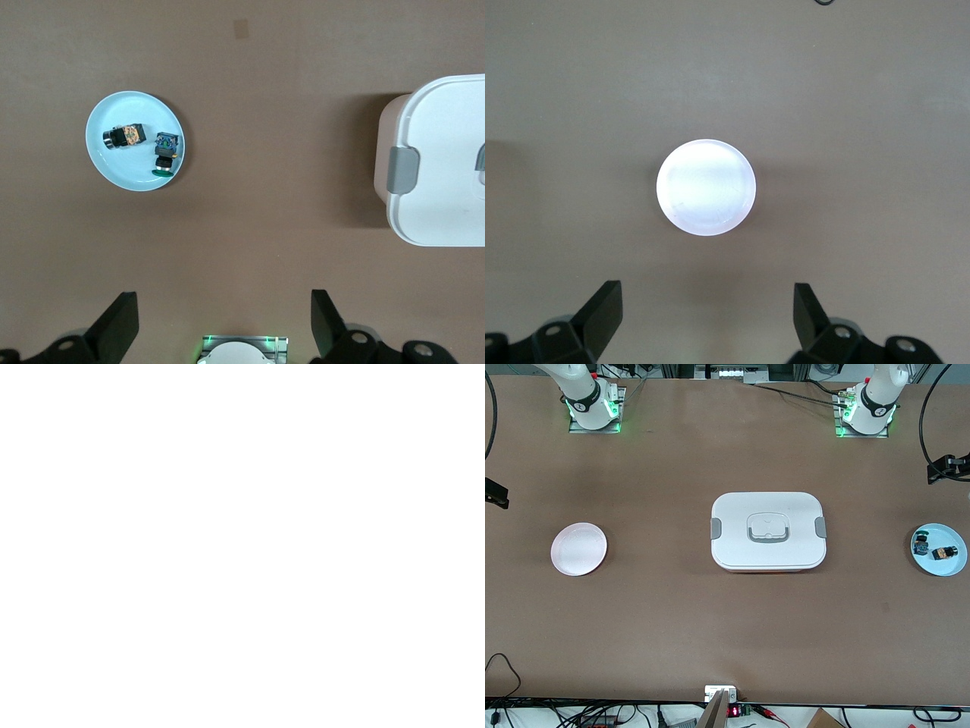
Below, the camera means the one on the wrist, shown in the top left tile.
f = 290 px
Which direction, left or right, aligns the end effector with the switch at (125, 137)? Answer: left
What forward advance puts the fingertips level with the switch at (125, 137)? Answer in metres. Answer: approximately 0.368 m
